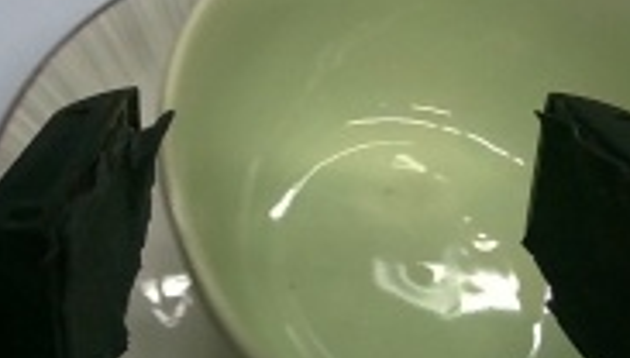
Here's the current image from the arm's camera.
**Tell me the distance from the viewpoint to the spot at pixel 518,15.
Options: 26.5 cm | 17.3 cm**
17.3 cm

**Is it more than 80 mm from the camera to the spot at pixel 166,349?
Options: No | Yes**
Yes

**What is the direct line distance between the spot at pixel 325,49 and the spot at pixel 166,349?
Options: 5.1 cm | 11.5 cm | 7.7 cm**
7.7 cm

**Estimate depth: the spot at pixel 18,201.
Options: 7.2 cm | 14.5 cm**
7.2 cm

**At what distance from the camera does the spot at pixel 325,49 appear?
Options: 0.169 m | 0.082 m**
0.169 m

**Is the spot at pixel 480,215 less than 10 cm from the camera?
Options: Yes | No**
No

